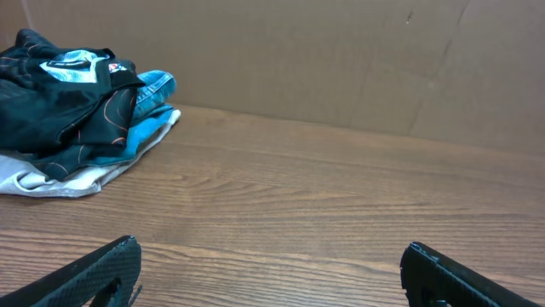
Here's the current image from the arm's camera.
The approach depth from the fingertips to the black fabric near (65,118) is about 227 mm.
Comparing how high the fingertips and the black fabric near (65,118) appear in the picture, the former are lower.
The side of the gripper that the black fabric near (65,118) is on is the left.
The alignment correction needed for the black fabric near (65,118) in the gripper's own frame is 238 mm left and 29 mm down.
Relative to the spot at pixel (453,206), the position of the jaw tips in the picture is lower.
